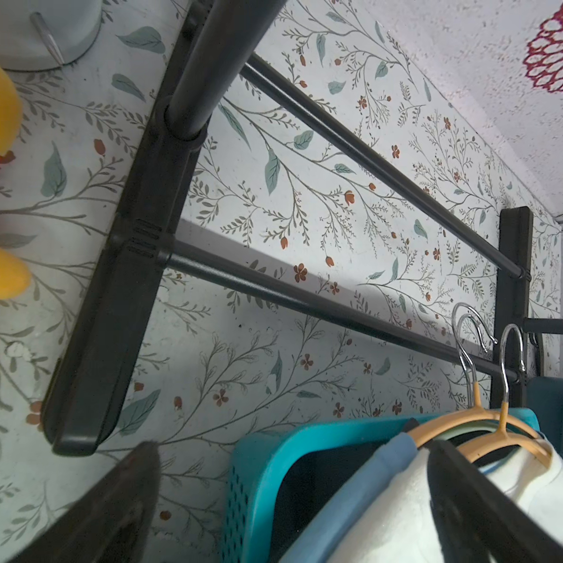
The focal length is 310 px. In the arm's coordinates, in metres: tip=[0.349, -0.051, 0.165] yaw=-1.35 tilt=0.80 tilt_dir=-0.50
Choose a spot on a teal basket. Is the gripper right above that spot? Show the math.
Teal basket: at (256, 493)
Spot straight below the gripper: (176, 374)
Error right in the image ≈ 0.012 m
Error up in the image ≈ -0.037 m
Image right, in the arm's axes = (cos(yaw), sin(yaw)) = (cos(-1.35), sin(-1.35)) = (0.219, -0.976)
Image up, in the arm's axes = (-sin(yaw), cos(yaw)) = (0.976, 0.219)
Move = error right * image right + error up * image up = 0.012 * (0.219, -0.976) + (-0.037) * (0.976, 0.219) = (-0.033, -0.020) m
Target = tip + move = (0.349, -0.051) + (-0.033, -0.020) = (0.316, -0.071) m
Distance to move = sqrt((-0.033)^2 + (-0.020)^2) = 0.039 m
Lined up (within 0.02 m)? 0.039 >= 0.02, so no
